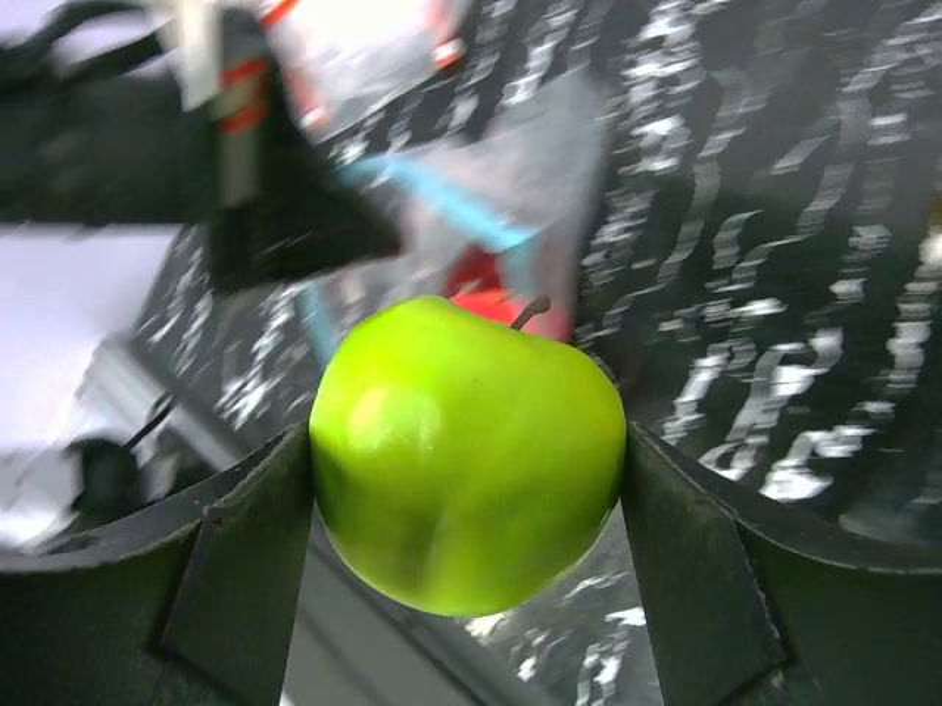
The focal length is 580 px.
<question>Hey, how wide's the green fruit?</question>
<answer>Something like 70 mm.</answer>
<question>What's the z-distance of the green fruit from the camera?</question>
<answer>The depth is 111 mm.</answer>
